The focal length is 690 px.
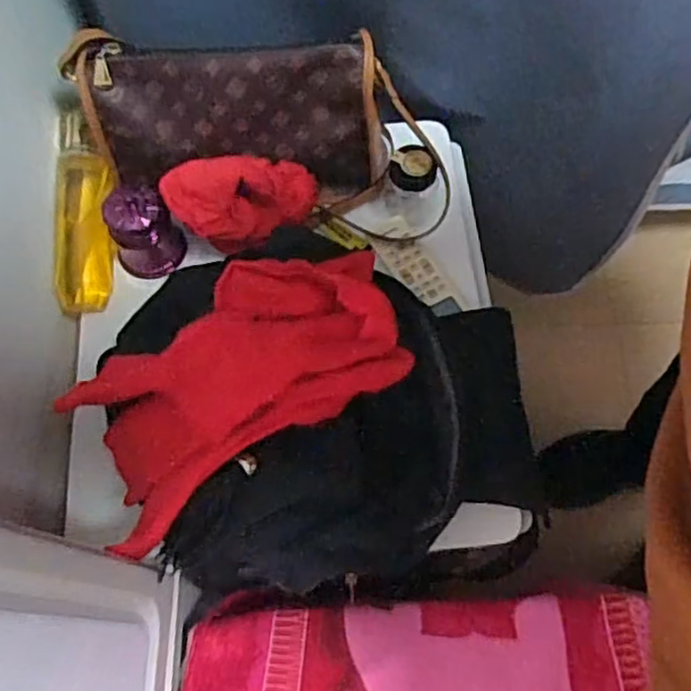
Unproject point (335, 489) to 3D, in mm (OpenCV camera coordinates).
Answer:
(-7, 104, 495)

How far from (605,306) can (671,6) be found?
0.64m

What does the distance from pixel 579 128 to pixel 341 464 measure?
0.45m

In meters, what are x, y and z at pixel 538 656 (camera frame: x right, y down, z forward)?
(0.144, 0.233, 0.517)

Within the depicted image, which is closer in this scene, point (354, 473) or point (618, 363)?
point (354, 473)

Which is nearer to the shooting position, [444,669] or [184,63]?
[444,669]

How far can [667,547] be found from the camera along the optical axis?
23.5cm

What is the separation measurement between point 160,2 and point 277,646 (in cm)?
58.6

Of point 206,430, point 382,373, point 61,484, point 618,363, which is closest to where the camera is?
point 206,430

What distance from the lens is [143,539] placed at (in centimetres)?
48.3

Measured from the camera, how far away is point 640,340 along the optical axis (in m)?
1.15

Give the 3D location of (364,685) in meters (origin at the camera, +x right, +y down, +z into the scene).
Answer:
(0.013, 0.245, 0.497)

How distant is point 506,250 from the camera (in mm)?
923

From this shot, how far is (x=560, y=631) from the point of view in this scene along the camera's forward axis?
0.53 metres

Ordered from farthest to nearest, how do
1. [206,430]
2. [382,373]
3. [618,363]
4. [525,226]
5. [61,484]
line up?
[618,363] > [525,226] > [61,484] > [382,373] > [206,430]

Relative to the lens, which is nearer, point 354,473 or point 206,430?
point 206,430

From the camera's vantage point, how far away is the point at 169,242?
2.184ft

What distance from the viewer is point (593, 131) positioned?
0.72 m

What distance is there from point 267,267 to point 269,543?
0.19 m

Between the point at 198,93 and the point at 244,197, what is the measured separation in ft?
0.32

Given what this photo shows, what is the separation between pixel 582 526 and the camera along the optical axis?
1.00 m

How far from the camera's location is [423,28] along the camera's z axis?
2.163 ft

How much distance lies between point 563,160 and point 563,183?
3.8 centimetres
